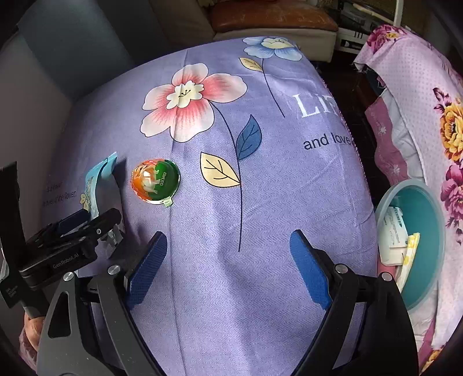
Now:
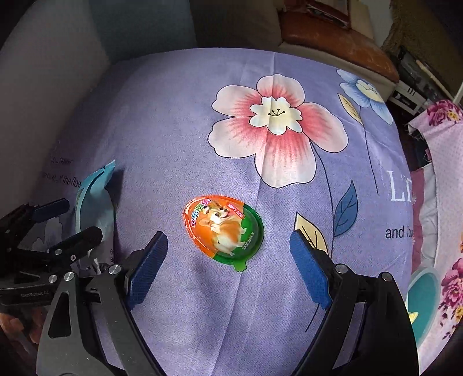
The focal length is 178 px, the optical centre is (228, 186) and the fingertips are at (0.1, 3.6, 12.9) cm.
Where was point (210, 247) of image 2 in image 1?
[143, 192]
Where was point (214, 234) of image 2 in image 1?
[141, 180]
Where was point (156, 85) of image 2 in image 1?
[107, 107]
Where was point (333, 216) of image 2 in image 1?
[234, 146]
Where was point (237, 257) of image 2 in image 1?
[163, 195]
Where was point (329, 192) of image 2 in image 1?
[228, 130]
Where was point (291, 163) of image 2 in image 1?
[194, 121]
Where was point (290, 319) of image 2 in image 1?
[216, 238]
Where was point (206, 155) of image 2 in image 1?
[140, 140]
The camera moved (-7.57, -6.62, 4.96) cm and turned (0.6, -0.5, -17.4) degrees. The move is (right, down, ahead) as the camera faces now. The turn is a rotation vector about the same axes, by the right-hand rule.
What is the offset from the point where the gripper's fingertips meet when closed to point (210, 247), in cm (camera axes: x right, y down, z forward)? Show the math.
In image 1: (143, 192)
Lens distortion: too large to triangulate
Depth ≈ 13.2 cm
Right of the camera ≈ -1.4 cm
Down from the camera ≈ 4.8 cm
Offset = (right, down, depth) − fingertips = (-1.4, 4.8, 13.2) − (0.1, 3.6, 12.9) = (-1.5, 1.2, 0.3) cm
Between the fingers? maybe
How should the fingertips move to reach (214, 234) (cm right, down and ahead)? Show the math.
In image 1: (141, 180)
Lens distortion: small
With the camera's turn undone = (141, 180) rotated by (-0.6, 0.5, 17.4) degrees = (148, 156)
Parallax in y = 156 − 234 = -78 px
Pixels from centre = 156 − 186 = -30 px
Depth = (focal length × move down − pixels from centre × move ahead) ÷ parallax = (178 × (-6.62) − (-30) × 4.96) ÷ (-78) = (-1178.36 − (-148.8)) ÷ (-78) = -1029.56 ÷ (-78) = 13.2 cm
Right of the camera ≈ -1.1 cm
Down from the camera ≈ 3.7 cm
Offset = (right, down, depth) − fingertips = (-1.1, 3.7, 13.2) − (0.1, 3.6, 12.9) = (-1.2, 0.1, 0.3) cm
Between the fingers? yes
